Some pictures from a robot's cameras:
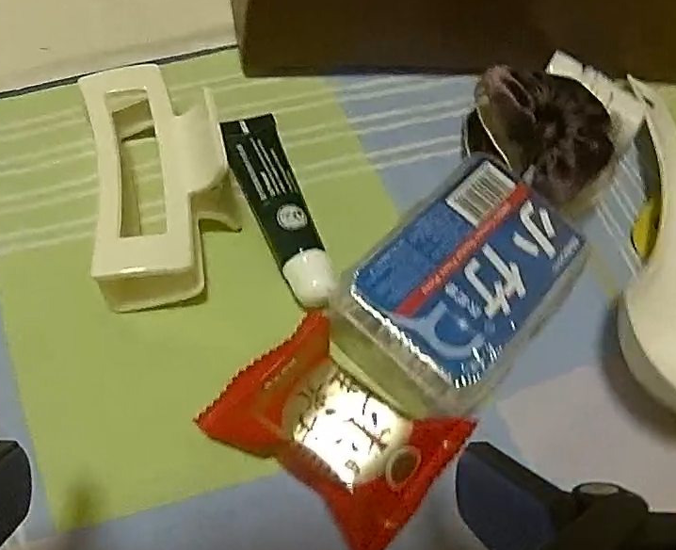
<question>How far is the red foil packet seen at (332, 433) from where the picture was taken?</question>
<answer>7.6 in.</answer>
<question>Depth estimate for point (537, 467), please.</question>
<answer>8.8 in.</answer>
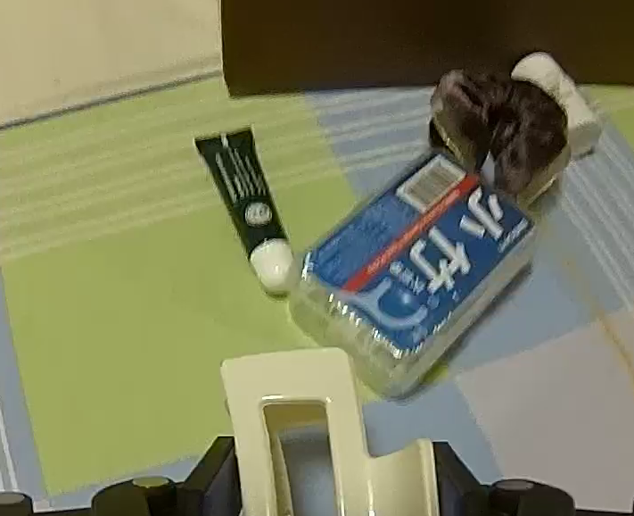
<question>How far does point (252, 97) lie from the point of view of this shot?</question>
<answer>11.8 in.</answer>
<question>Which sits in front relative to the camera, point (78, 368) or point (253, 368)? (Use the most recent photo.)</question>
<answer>Point (253, 368).</answer>
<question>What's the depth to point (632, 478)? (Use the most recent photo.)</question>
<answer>8.5 in.</answer>
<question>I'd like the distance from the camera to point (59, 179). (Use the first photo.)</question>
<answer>9.4 in.</answer>
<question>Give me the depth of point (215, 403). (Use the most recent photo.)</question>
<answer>8.7 in.</answer>
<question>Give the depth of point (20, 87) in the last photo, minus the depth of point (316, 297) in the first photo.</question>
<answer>2.6 in.</answer>
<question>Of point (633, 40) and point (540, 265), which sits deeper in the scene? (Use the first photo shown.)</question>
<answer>Point (633, 40).</answer>
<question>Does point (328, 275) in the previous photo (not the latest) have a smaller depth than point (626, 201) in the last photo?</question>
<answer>Yes.</answer>
